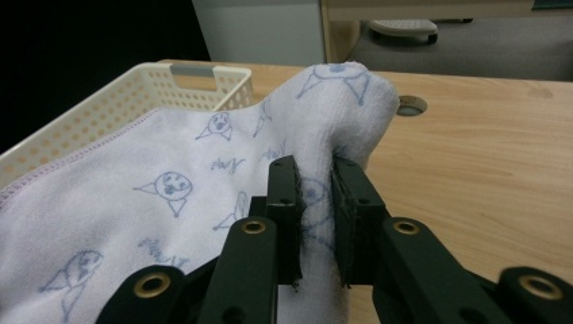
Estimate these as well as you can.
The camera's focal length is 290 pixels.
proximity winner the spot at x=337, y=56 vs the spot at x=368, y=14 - The spot at x=368, y=14
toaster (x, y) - No toaster in this image
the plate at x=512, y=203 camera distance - No plate in view
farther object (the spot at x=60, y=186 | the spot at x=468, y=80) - The spot at x=468, y=80
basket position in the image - x=134, y=95
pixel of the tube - Tube not found
